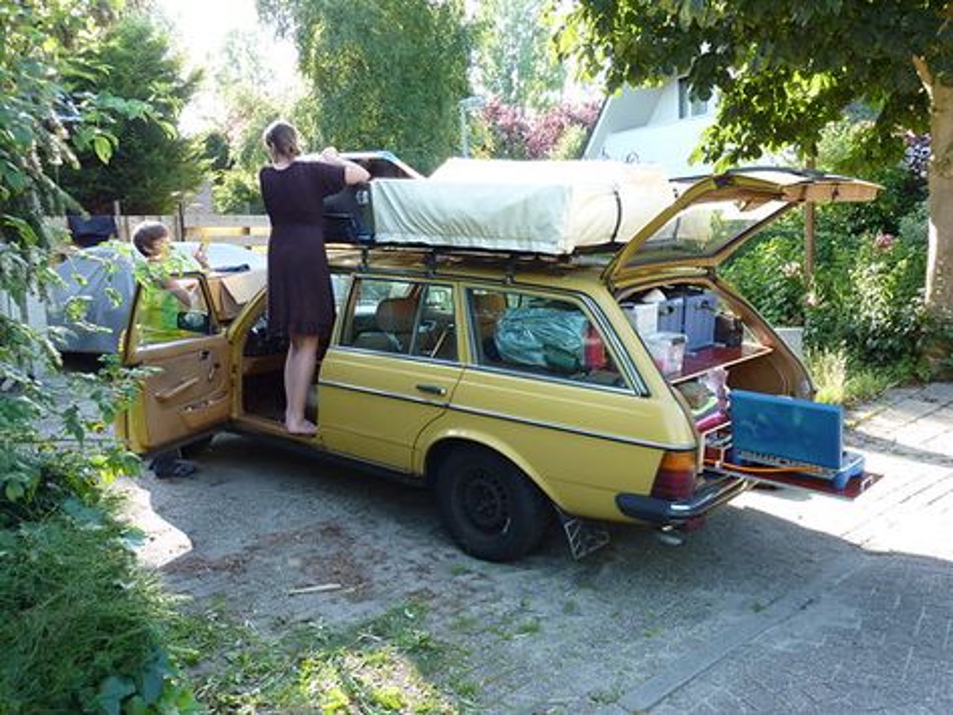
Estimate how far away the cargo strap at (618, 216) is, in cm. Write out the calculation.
Opposite edges: (617, 189), (613, 244)
Real span: about 29.1 cm
Span in the image = sqrt((617 - 613)^2 + (244 - 189)^2) = 55 px
Focal length: about 860 px
Distance from the camera = focal length * real span / span in the image = 860 * 29.1 / 55 = 455.0 cm
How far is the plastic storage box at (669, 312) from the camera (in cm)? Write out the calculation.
Opposite edges: (671, 297), (671, 332)
Real span: about 20.8 cm
Span in the image = 332 - 297 = 35 px
Distance from the camera = focal length * real span / span in the image = 860 * 20.8 / 35 = 511.1 cm
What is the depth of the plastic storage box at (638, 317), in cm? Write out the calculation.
Opposite edges: (624, 311), (658, 311)
Real span: about 18.8 cm
Span in the image = 658 - 624 = 34 px
Distance from the camera = focal length * real span / span in the image = 860 * 18.8 / 34 = 475.5 cm
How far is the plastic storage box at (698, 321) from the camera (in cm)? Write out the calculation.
Opposite edges: (695, 292), (695, 350)
Real span: about 36.8 cm
Span in the image = 350 - 292 = 58 px
Distance from the camera = focal length * real span / span in the image = 860 * 36.8 / 58 = 545.7 cm
